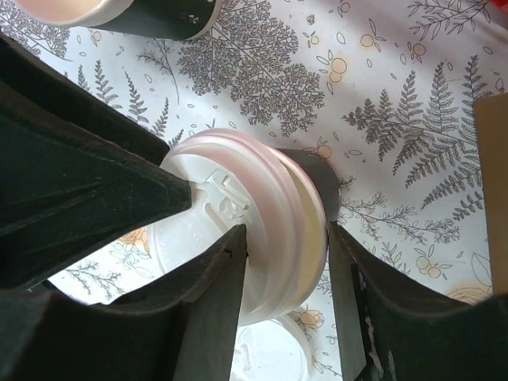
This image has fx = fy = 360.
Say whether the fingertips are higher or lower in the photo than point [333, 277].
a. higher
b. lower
a

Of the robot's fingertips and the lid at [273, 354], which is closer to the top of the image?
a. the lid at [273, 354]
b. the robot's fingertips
b

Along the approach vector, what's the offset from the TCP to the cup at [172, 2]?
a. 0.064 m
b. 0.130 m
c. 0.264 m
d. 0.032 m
b

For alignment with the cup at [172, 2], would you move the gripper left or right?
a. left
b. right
a

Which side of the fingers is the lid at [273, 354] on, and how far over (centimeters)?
1.3 cm to the left

